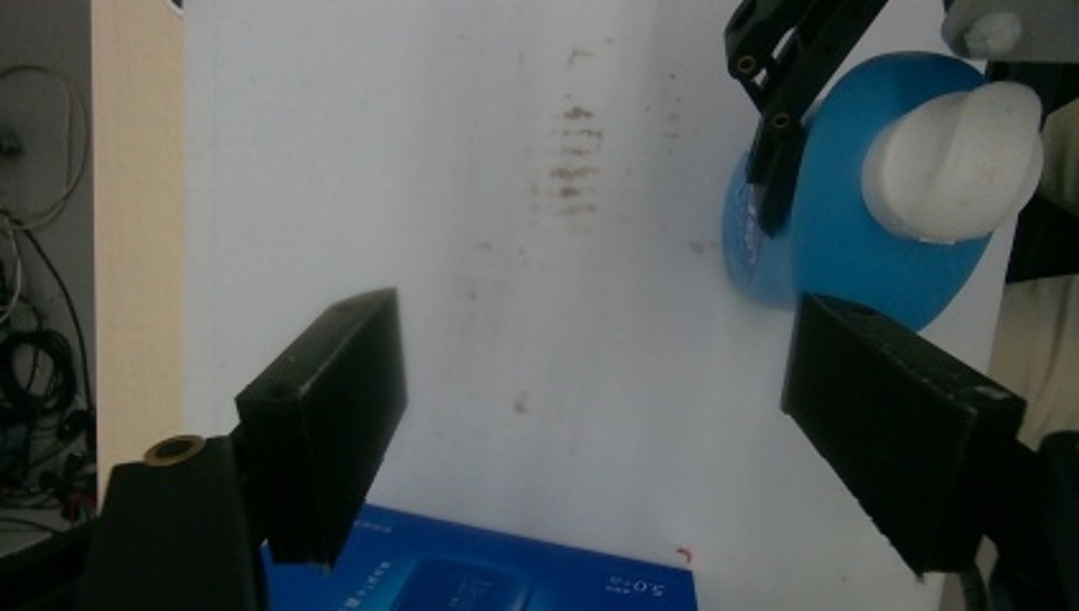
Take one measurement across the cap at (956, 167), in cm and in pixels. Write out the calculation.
Real size ≈ 3.2 cm
Opposite edges: (939, 98), (973, 237)
Size in pixels = √((973 - 939)² + (237 - 98)²) = 143 px
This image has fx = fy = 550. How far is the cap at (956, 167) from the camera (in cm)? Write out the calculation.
Distance from the camera = focal length · real size / size in pixels = 550 · 3.2 / 143 = 12.3 cm
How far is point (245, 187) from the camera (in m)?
0.366
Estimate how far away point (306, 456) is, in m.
0.068
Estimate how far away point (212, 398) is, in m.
0.389
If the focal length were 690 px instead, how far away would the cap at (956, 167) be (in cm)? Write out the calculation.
Distance from the camera = focal length · real size / size in pixels = 690 · 3.2 / 143 = 15.4 cm
